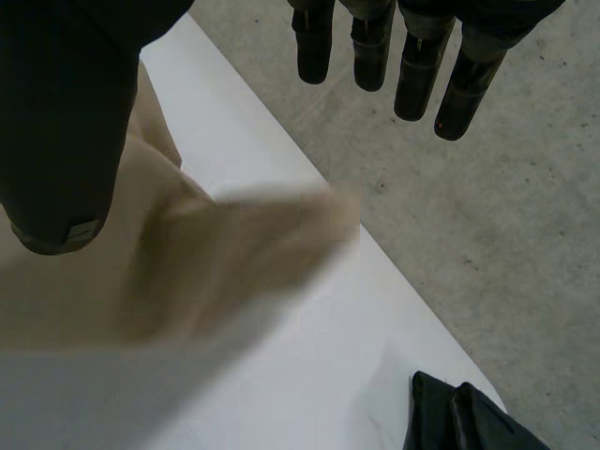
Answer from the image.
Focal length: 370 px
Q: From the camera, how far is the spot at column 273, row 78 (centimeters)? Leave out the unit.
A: 75.3
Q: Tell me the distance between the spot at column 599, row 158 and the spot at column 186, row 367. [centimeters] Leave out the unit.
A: 64.2
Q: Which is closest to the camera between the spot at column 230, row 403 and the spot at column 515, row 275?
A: spot at column 230, row 403
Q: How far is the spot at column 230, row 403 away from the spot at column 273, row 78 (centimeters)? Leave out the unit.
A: 65.7
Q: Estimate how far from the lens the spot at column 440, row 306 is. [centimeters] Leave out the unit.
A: 67.9
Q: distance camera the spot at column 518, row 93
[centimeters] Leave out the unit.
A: 58.1
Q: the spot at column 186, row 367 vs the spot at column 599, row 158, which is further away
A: spot at column 599, row 158
